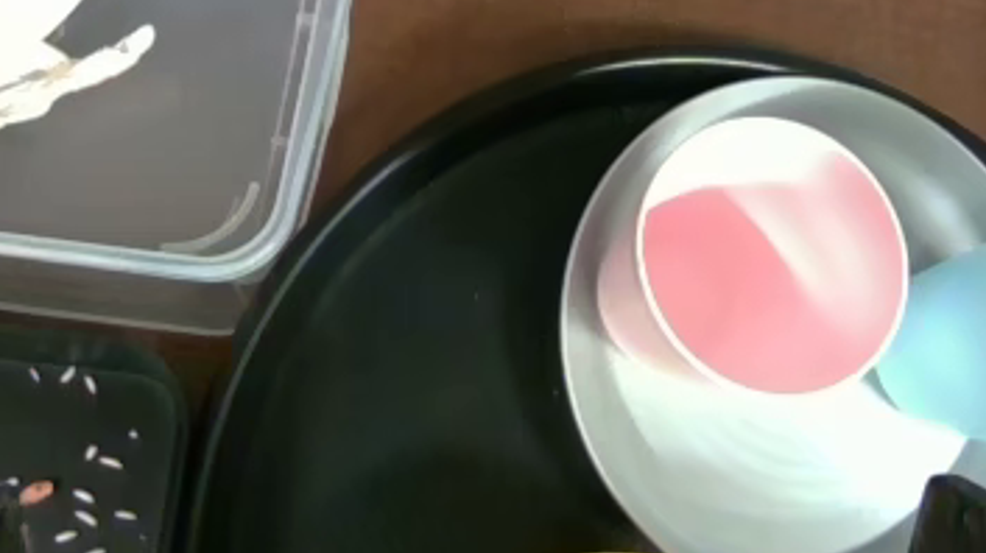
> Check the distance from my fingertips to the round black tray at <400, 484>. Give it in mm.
216 millimetres
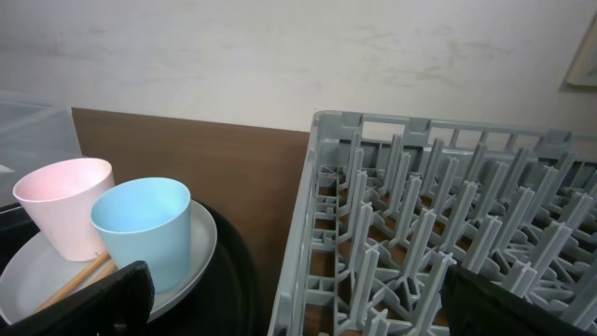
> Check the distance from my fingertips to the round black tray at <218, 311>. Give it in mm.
203 millimetres
